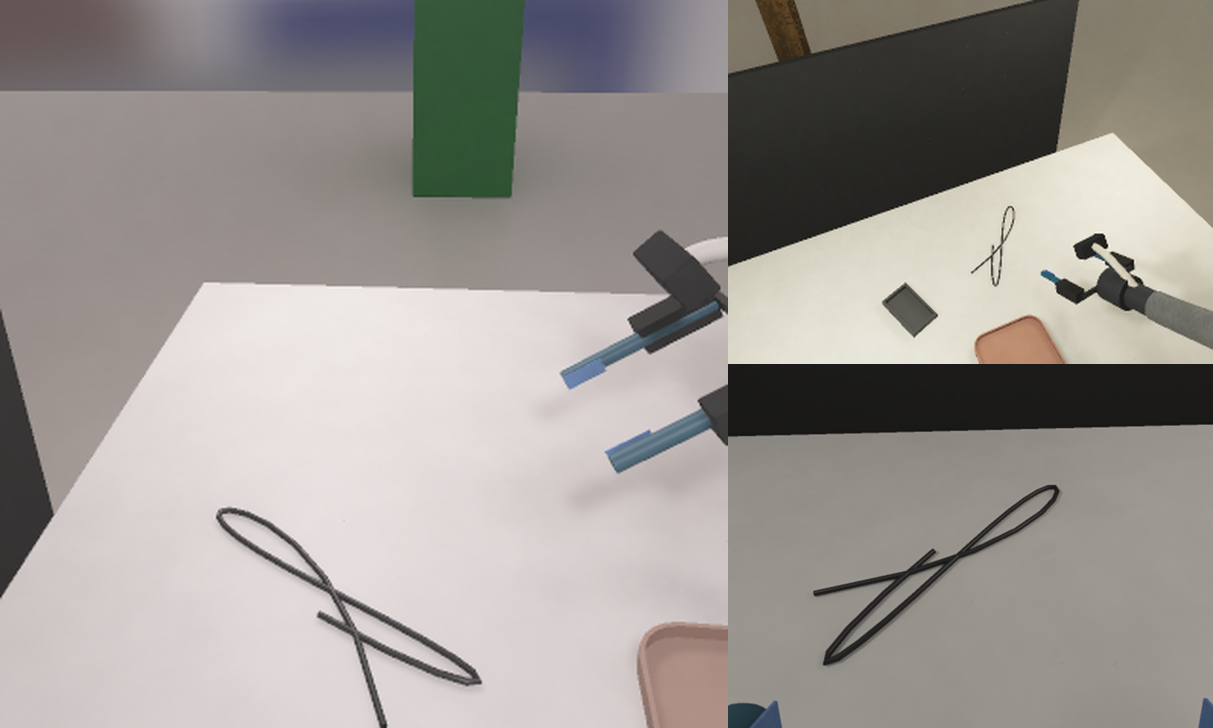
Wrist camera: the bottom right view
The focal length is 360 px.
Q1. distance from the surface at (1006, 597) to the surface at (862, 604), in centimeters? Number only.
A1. 10.6

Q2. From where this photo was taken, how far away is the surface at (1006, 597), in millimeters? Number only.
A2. 258

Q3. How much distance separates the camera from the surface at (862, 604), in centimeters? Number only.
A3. 27.3

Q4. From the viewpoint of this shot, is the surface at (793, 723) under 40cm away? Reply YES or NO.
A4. YES

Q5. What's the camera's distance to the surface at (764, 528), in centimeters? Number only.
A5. 36.1

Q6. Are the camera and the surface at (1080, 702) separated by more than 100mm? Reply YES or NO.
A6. YES

